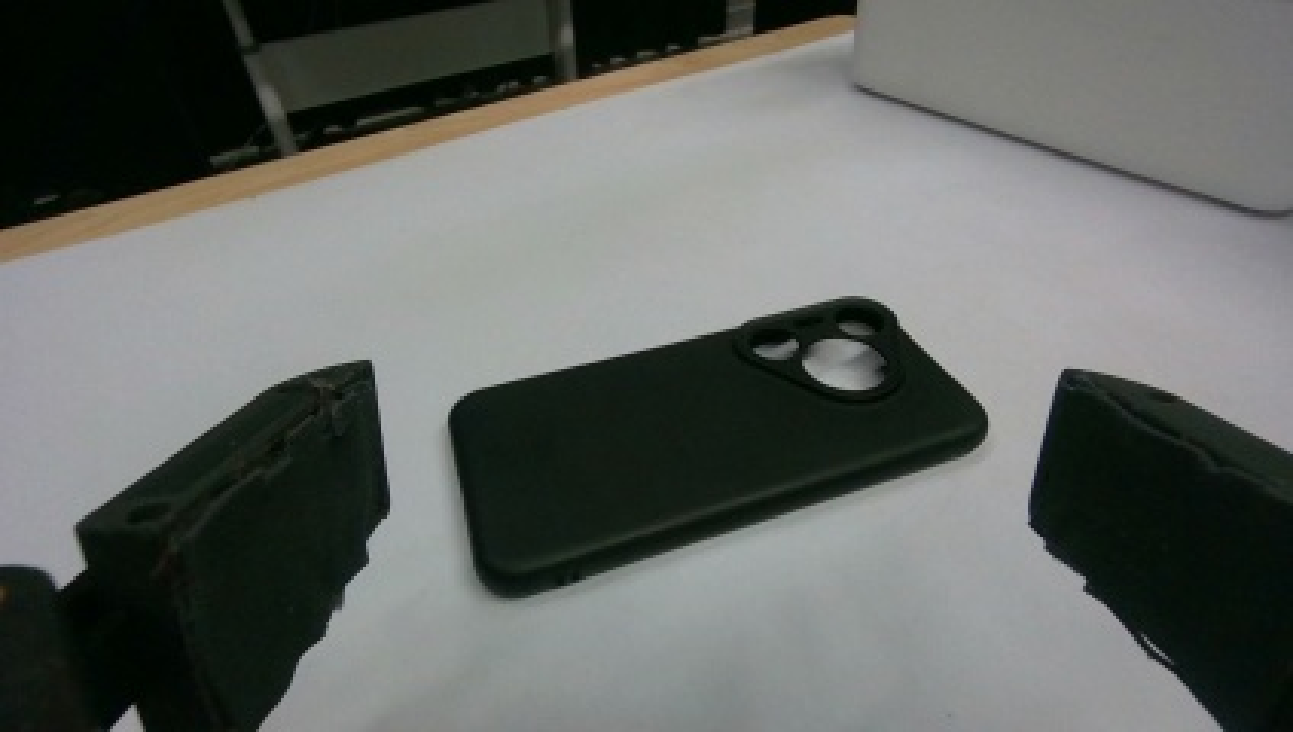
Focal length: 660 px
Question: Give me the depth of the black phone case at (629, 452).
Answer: Roughly 19.8 cm from the viewpoint.

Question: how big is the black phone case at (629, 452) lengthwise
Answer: Looks like 15.9 cm.

